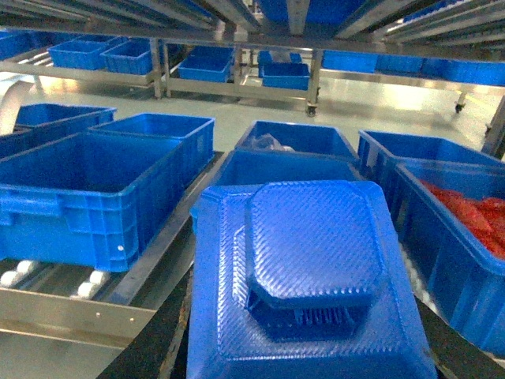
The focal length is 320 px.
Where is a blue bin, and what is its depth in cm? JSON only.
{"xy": [302, 292], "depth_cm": 5.7}
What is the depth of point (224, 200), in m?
0.069
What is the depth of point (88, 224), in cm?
55.1
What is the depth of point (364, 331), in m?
0.060
